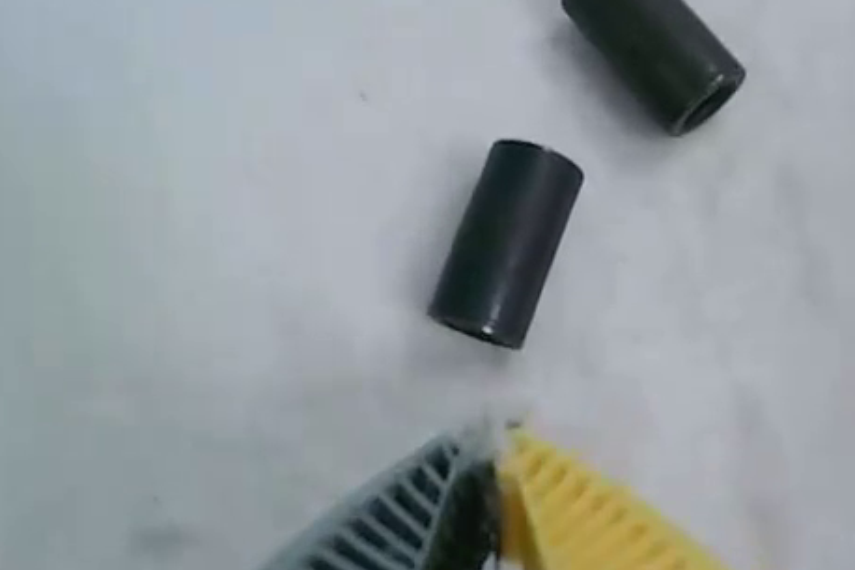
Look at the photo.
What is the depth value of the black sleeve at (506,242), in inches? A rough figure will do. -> The black sleeve at (506,242) sits about 6 in away.
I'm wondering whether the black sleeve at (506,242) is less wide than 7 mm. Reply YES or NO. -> NO
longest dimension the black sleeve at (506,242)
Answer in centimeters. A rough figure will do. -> 4 cm, roughly.
